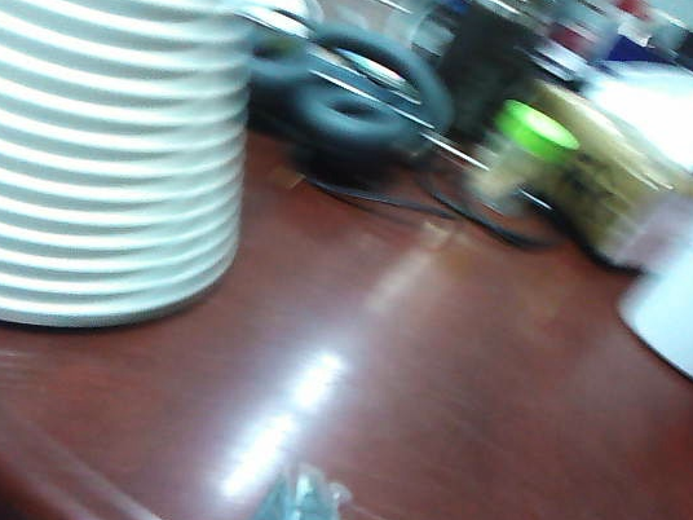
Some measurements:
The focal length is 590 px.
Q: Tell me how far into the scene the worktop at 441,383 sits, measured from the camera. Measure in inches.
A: 12.1 in
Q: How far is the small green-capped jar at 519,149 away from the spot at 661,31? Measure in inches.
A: 48.5 in
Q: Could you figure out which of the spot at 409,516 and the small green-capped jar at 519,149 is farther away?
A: the small green-capped jar at 519,149
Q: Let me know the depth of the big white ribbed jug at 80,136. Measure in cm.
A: 20.9 cm
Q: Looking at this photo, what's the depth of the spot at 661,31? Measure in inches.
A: 56.9 in
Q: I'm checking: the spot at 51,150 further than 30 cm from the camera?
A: nope
